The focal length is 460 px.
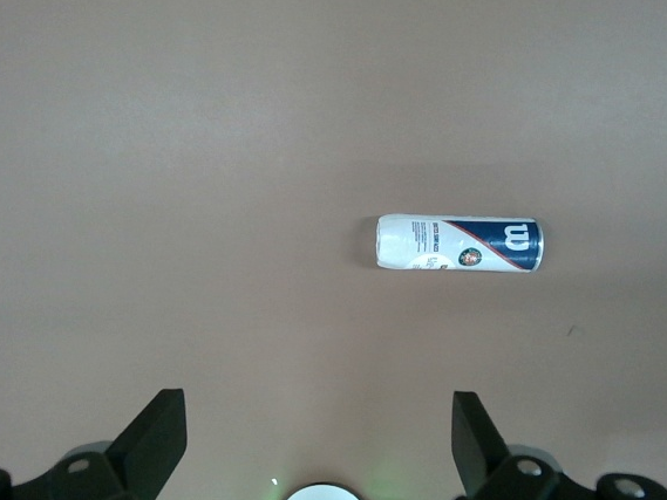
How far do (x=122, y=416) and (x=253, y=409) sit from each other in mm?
207

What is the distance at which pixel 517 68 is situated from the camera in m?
0.606

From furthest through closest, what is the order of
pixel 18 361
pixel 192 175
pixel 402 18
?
pixel 18 361 → pixel 192 175 → pixel 402 18

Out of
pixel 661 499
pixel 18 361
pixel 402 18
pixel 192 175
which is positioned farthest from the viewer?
pixel 18 361

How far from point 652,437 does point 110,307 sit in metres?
0.864

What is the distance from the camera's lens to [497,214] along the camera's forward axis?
64.5cm

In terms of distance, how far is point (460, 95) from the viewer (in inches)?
24.22

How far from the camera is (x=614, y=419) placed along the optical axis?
2.287 feet

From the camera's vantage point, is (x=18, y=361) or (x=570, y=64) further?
(x=18, y=361)

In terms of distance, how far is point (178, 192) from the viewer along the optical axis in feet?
2.135

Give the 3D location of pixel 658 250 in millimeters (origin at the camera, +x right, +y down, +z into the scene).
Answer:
(475, 0, 645)

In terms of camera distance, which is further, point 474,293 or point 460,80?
point 474,293

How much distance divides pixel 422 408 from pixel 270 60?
559 mm

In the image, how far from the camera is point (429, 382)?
2.281 feet

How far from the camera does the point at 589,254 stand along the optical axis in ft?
2.135

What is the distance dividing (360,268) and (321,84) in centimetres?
26.3

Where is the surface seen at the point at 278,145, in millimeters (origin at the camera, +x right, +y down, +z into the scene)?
(-76, -146, 635)

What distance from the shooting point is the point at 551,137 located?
2.040ft

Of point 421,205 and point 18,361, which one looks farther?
point 18,361

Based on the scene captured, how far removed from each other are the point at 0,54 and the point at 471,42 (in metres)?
0.638

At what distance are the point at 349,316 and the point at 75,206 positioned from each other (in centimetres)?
42.7

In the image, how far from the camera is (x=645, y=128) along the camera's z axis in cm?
61.4

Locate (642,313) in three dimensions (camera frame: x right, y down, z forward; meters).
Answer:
(0.465, 0.095, 0.664)
